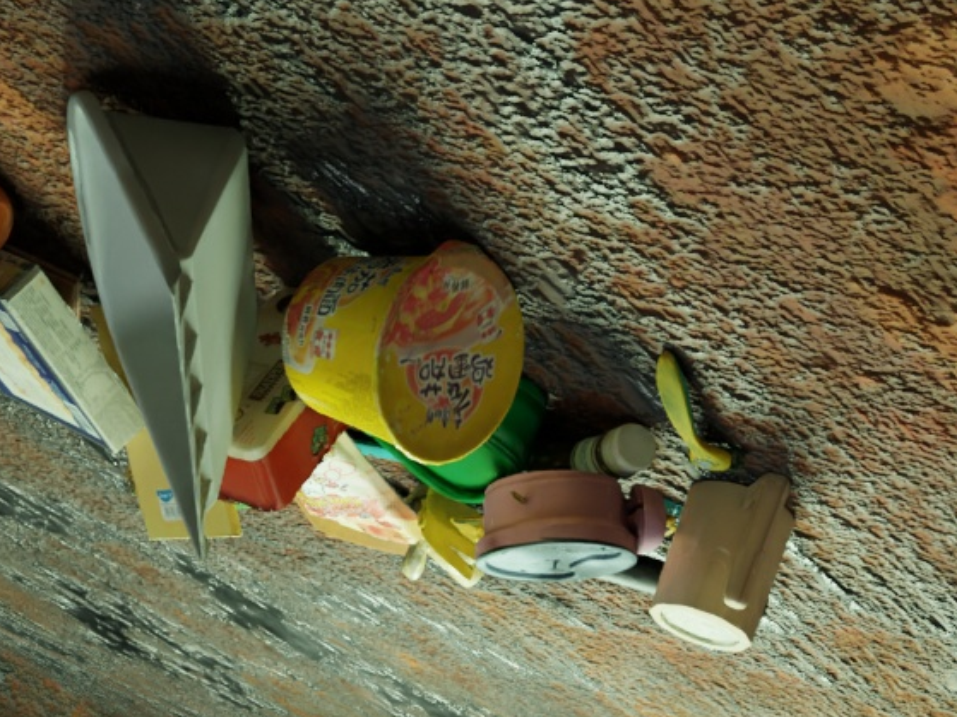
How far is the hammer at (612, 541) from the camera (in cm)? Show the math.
Edge pixels: (426, 539), (785, 548)
True span parallel to the image plane: about 29.9 cm
Span in pixels = sqrt((785 - 426)^2 + (548 - 539)^2) = 359 px
Focal length: about 1570 px
Depth = focal length * true span / span in pixels = 1570 * 29.9 / 359 = 130.8 cm
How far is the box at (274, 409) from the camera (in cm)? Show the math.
Edge pixels: (287, 298), (239, 502)
True span parallel to the image plane: about 15.0 cm
Span in pixels = sqrt((287 - 239)^2 + (502 - 298)^2) = 210 px
Depth = focal length * true span / span in pixels = 1570 * 15.0 / 210 = 112.1 cm
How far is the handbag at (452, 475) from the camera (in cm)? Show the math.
Edge pixels: (361, 450), (541, 388)
True span parallel to the image plane: about 14.3 cm
Span in pixels = sqrt((541 - 361)^2 + (450 - 388)^2) = 190 px
Depth = focal length * true span / span in pixels = 1570 * 14.3 / 190 = 118.2 cm
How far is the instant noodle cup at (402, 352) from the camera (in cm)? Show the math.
Edge pixels: (281, 352), (525, 352)
True span parallel to the image plane: about 16.0 cm
Span in pixels = 525 - 281 = 244 px
Depth = focal length * true span / span in pixels = 1570 * 16.0 / 244 = 103.0 cm
